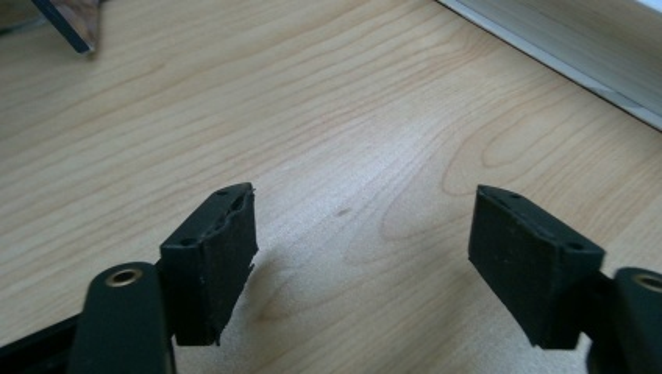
the surface at column 211, row 131 depth estimate: 139 mm.
camera depth of the surface at column 7, row 212: 119 mm.
line length the surface at column 558, row 164 to the surface at column 189, row 97: 155 mm.
